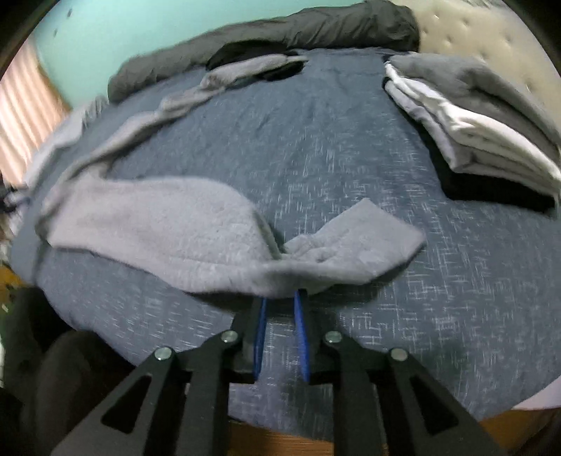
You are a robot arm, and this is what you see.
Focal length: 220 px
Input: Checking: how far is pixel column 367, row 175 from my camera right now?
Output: That's 0.235 metres.
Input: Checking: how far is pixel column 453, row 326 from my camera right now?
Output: That's 0.130 metres.
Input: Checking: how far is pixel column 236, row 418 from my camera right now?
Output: That's 0.133 metres.
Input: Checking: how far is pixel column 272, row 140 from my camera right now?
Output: That's 0.307 metres.
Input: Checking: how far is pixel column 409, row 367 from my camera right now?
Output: That's 0.056 metres.
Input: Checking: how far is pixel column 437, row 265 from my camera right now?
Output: That's 0.162 metres.
